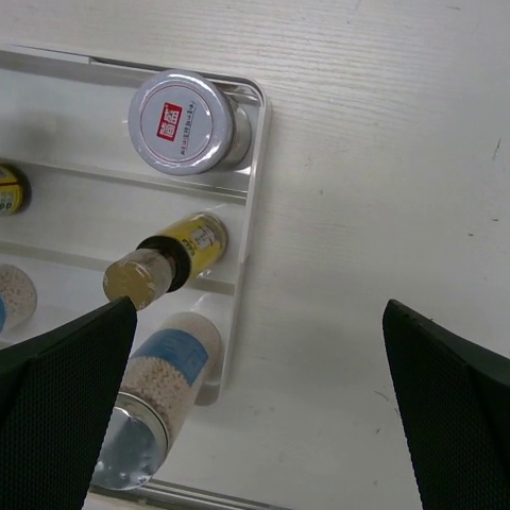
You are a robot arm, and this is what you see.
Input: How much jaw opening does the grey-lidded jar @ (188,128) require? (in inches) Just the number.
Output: 2.3
